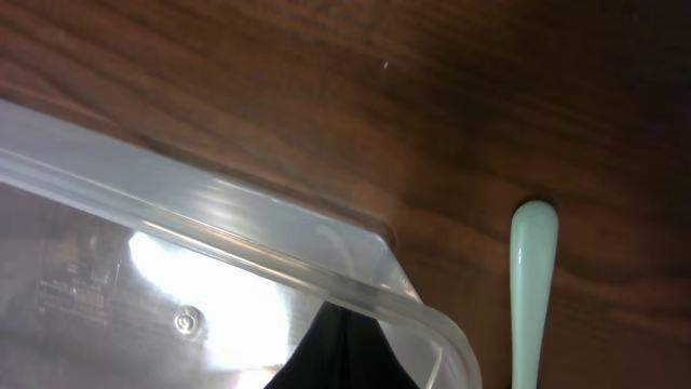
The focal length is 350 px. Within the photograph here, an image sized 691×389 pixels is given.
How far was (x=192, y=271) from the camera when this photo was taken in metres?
0.186

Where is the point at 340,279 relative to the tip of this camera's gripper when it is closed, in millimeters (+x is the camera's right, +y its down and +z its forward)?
(-1, 10, 90)

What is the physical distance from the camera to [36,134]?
0.563 ft

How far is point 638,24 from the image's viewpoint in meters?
0.157

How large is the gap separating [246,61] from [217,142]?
0.134ft

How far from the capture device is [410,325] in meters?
0.188

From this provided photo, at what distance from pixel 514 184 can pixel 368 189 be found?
0.072 metres

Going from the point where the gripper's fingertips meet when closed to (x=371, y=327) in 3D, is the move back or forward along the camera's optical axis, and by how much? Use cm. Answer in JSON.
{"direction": "back", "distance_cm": 1.8}

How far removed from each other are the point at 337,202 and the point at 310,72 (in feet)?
0.208

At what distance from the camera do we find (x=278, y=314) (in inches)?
7.45

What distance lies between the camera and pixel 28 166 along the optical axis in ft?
0.577

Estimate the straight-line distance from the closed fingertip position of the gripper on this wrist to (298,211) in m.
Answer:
0.089

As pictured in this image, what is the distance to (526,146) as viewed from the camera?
0.169 metres

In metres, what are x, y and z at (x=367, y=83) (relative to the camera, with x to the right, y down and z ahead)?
(0.012, -0.051, 0.164)

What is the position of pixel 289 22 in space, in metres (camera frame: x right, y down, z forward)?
(-0.024, -0.078, 0.160)

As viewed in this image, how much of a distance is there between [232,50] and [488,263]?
0.538 ft

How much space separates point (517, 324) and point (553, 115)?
0.350 feet

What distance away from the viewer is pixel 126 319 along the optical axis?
0.191m

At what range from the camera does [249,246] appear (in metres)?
0.182

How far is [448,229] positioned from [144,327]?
0.567 feet

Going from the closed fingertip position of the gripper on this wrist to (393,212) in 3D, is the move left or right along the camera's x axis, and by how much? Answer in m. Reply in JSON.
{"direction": "right", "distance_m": 0.026}

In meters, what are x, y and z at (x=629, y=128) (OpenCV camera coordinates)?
(0.138, -0.031, 0.166)
